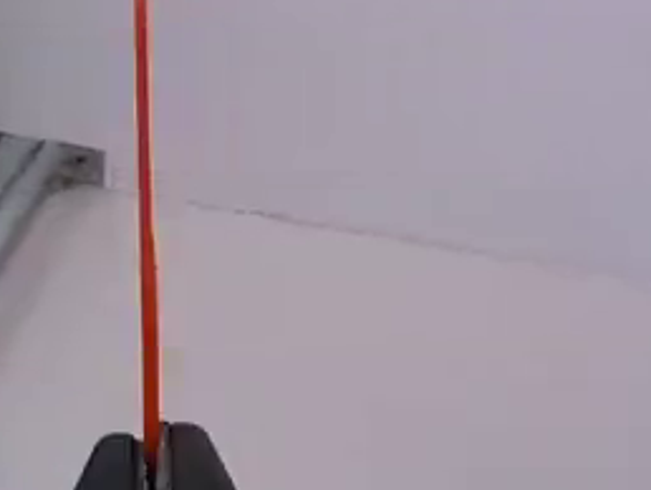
Say the depth of the spot at pixel (208, 455). Report lengths in cm. No need to be exact.

9 centimetres

depth check: the spot at pixel (306, 423) vs the spot at pixel (510, 213), which is farther

the spot at pixel (510, 213)

Please tell me the depth of the spot at pixel (463, 448) as seen from the camera. Report lengths in cm. No need to be exact.

70 centimetres

how far between the spot at pixel (475, 438) and the spot at pixel (510, 213)
Report lengths in cm. No need to be exact.

23 centimetres

what depth is the spot at pixel (21, 165) at
Report lengths in cm. No need to be exact.

83 centimetres

